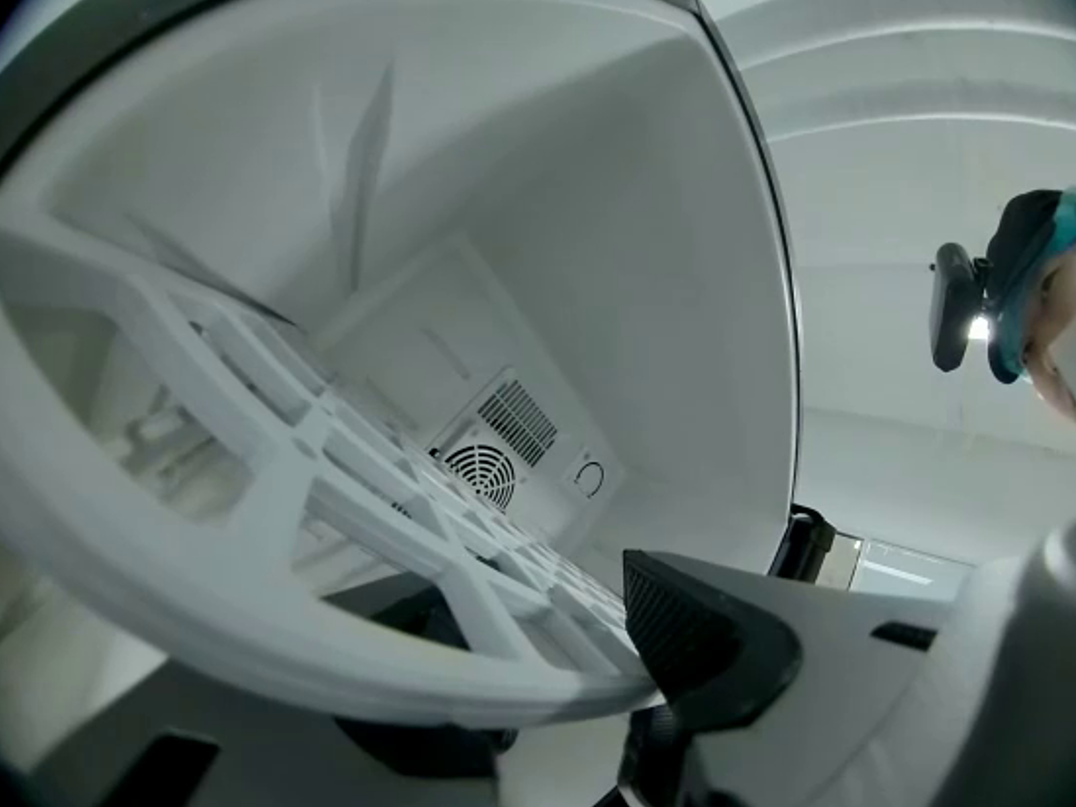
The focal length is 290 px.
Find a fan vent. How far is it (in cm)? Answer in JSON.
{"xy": [508, 412], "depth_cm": 26.4}
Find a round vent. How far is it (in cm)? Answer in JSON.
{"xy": [483, 467], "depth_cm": 25.1}
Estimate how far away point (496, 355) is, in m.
0.248
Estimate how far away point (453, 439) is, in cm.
23.4
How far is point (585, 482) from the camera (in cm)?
34.1
